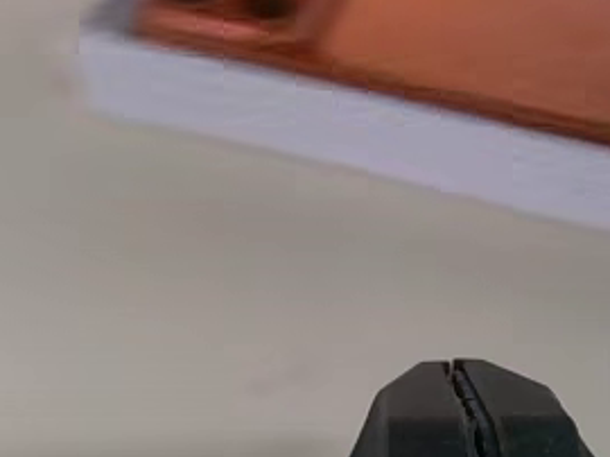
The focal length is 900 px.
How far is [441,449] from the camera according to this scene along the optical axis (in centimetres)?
7.1

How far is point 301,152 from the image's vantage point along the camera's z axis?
17.6cm

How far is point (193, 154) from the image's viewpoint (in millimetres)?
179

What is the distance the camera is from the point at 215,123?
179 millimetres

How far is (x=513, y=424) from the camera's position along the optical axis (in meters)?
0.072

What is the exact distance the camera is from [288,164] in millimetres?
177

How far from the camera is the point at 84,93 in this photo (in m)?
0.189

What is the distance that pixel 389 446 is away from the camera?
7.4cm
